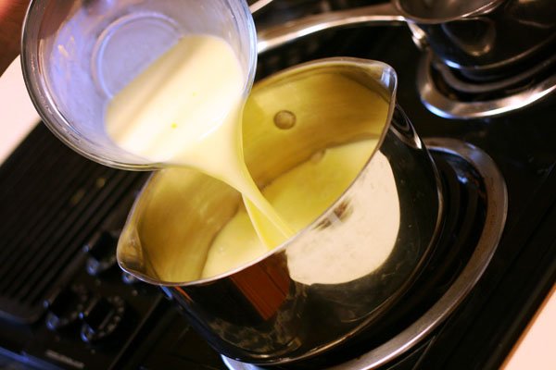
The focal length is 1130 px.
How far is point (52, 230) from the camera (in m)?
0.870
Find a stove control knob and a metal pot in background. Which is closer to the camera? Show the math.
Stove control knob: pixel (102, 318), depth ≈ 79.4 cm
Metal pot in background: pixel (317, 255), depth ≈ 65.2 cm
Depths: 65.2 < 79.4
Answer: metal pot in background
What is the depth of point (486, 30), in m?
0.762
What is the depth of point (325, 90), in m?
0.802
